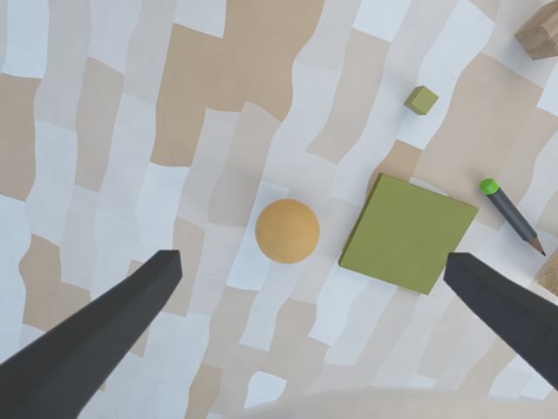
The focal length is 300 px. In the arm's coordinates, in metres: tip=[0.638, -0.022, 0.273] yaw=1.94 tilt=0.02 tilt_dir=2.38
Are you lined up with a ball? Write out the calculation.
Ball: pixel (287, 231)
Going straight down, the gripper lands at: (293, 172)
Error right in the picture: about -0.006 m
Error up in the picture: about -0.036 m
Picture right, in the arm's axes = (cos(yaw), sin(yaw)) = (cos(1.94), sin(1.94)) = (-0.361, 0.933)
Picture up, in the arm's axes = (-sin(yaw), cos(yaw)) = (-0.933, -0.361)
Move = error right * picture right + error up * picture up = -0.006 * (-0.361, 0.933) + (-0.036) * (-0.933, -0.361) = (0.036, 0.007) m
Target = tip + move = (0.638, -0.022) + (0.036, 0.007) = (0.674, -0.015) m
Length of the move = sqrt(0.036^2 + 0.007^2) = 0.037 m
Lined up (within 0.02 m)? 0.037 >= 0.02, so no
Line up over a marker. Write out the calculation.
Marker: pixel (510, 213)
Going straight down, the gripper lands at: (293, 172)
Error right in the picture: about 0.198 m
Error up in the picture: about -0.035 m
Picture right, in the arm's axes = (cos(yaw), sin(yaw)) = (cos(1.94), sin(1.94)) = (-0.361, 0.933)
Picture up, in the arm's axes = (-sin(yaw), cos(yaw)) = (-0.933, -0.361)
Move = error right * picture right + error up * picture up = 0.198 * (-0.361, 0.933) + (-0.035) * (-0.933, -0.361) = (-0.039, 0.197) m
Target = tip + move = (0.638, -0.022) + (-0.039, 0.197) = (0.599, 0.175) m
Length of the move = sqrt((-0.039)^2 + 0.197^2) = 0.201 m
Lined up to begin with (within 0.02 m)? 0.201 >= 0.02, so no
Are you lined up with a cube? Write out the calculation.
Cube: pixel (421, 100)
Going straight down, the gripper lands at: (293, 172)
Error right in the picture: about 0.101 m
Error up in the picture: about 0.062 m
Picture right, in the arm's axes = (cos(yaw), sin(yaw)) = (cos(1.94), sin(1.94)) = (-0.361, 0.933)
Picture up, in the arm's axes = (-sin(yaw), cos(yaw)) = (-0.933, -0.361)
Move = error right * picture right + error up * picture up = 0.101 * (-0.361, 0.933) + 0.062 * (-0.933, -0.361) = (-0.094, 0.072) m
Target = tip + move = (0.638, -0.022) + (-0.094, 0.072) = (0.544, 0.050) m
Length of the move = sqrt((-0.094)^2 + 0.072^2) = 0.118 m
Lined up (within 0.02 m)? 0.118 >= 0.02, so no
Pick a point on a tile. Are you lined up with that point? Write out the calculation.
Tile: pixel (405, 234)
Going straight down, the gripper lands at: (293, 172)
Error right in the picture: about 0.107 m
Error up in the picture: about -0.058 m
Picture right, in the arm's axes = (cos(yaw), sin(yaw)) = (cos(1.94), sin(1.94)) = (-0.361, 0.933)
Picture up, in the arm's axes = (-sin(yaw), cos(yaw)) = (-0.933, -0.361)
Move = error right * picture right + error up * picture up = 0.107 * (-0.361, 0.933) + (-0.058) * (-0.933, -0.361) = (0.015, 0.121) m
Target = tip + move = (0.638, -0.022) + (0.015, 0.121) = (0.653, 0.099) m
Length of the move = sqrt(0.015^2 + 0.121^2) = 0.122 m
Lined up (within 0.02 m)? 0.122 >= 0.02, so no
